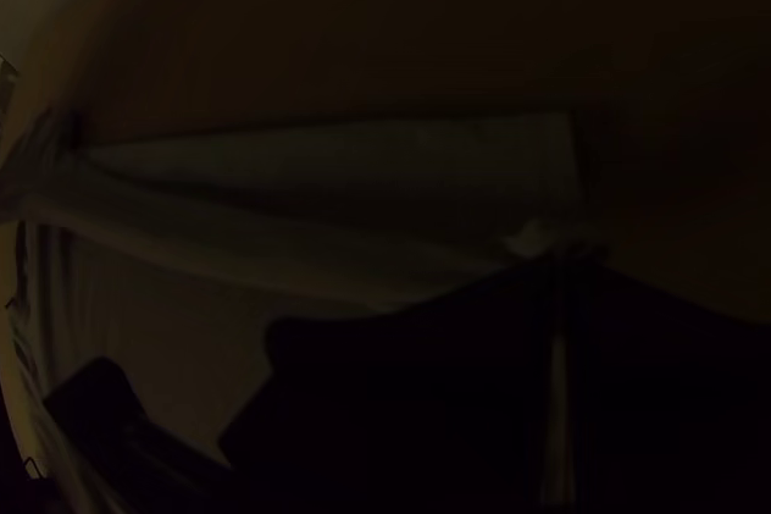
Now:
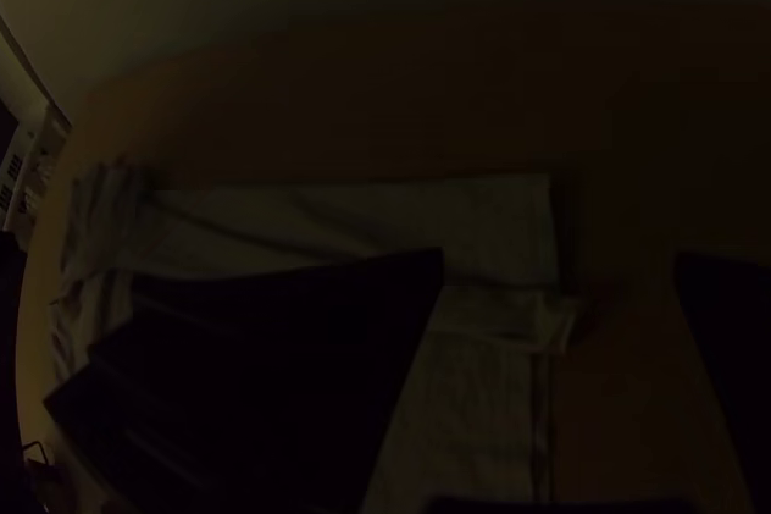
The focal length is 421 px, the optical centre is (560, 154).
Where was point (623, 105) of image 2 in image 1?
[671, 31]
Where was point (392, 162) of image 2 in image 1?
[325, 113]
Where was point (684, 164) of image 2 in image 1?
[756, 129]
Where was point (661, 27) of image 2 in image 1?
out of view
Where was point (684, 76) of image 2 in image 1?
out of view
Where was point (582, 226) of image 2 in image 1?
[612, 224]
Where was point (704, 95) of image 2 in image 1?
out of view
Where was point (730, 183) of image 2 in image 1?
out of view
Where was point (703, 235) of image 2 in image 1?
out of view
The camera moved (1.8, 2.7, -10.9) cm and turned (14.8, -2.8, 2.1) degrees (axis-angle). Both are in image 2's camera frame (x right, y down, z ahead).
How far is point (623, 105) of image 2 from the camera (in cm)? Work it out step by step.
Match in image 1: (671, 31)
Lens distortion: small
Corrected for the turn = (671, 31) rotated by (-14.8, 2.8, -2.1) degrees = (686, 138)
Shift in x = 686 − 623 = 63 px
Pixels from centre = 686 − 560 = 126 px
Depth = (focal length × move right − pixels from centre × move ahead) / shift = (421 × 1.8 − 126 × (-10.9)) / 63 = (757.8 − (-1373.4)) / 63 = 2131.2 / 63 = 33.8 cm
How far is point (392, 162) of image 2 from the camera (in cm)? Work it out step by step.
Match in image 1: (325, 113)
Lens distortion: too large to triangulate
Estimated depth ≈ 30.2 cm
